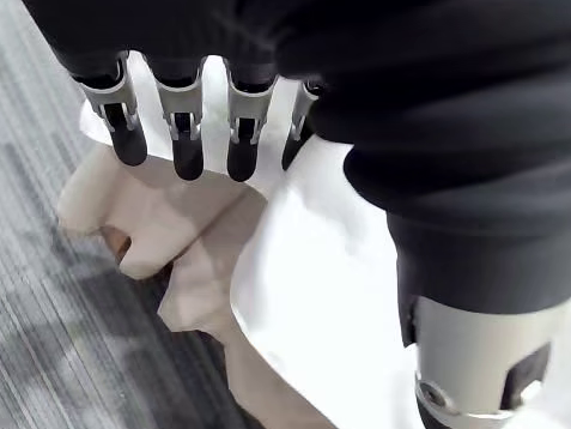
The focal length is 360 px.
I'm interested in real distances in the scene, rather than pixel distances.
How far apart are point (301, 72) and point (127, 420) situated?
588 mm

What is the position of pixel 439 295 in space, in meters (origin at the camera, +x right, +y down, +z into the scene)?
(0.027, 0.014, 0.066)

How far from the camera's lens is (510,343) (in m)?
0.065

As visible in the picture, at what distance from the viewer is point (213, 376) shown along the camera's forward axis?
0.571 meters

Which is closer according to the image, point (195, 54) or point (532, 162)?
point (532, 162)

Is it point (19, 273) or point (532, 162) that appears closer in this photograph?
point (532, 162)

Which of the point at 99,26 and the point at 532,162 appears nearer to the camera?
the point at 532,162

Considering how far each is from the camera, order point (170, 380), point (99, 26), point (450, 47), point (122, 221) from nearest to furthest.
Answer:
point (450, 47) < point (99, 26) < point (122, 221) < point (170, 380)

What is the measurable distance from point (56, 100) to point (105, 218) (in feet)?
0.888

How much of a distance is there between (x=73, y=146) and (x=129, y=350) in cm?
32.8

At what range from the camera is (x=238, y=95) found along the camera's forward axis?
14.3 centimetres

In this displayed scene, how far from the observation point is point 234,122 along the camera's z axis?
0.161m

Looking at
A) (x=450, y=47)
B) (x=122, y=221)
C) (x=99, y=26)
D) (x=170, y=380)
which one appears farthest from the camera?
(x=170, y=380)

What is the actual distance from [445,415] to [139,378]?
1.794 feet

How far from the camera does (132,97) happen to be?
0.139 m

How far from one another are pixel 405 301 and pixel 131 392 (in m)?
0.559

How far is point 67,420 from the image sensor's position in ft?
1.525

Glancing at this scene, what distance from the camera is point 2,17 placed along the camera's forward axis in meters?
0.545

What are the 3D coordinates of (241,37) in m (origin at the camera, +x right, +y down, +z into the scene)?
(-0.008, -0.033, 0.069)

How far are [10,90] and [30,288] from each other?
299mm

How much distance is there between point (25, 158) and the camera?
51.7cm

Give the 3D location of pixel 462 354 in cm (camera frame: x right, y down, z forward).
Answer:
(3.3, 2.6, 7.0)

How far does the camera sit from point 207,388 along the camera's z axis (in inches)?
22.15
